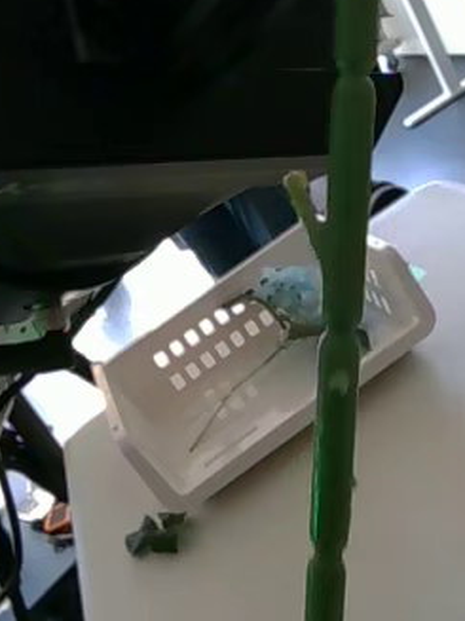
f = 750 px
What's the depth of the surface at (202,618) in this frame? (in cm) 69.2 centimetres.
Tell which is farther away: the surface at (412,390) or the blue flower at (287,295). The blue flower at (287,295).
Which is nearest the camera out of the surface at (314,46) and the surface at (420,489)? The surface at (314,46).
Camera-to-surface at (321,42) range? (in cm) 16.4 centimetres.
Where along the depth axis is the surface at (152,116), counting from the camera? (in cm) 13.8 centimetres.
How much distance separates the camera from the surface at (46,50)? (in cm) 12.9 centimetres.
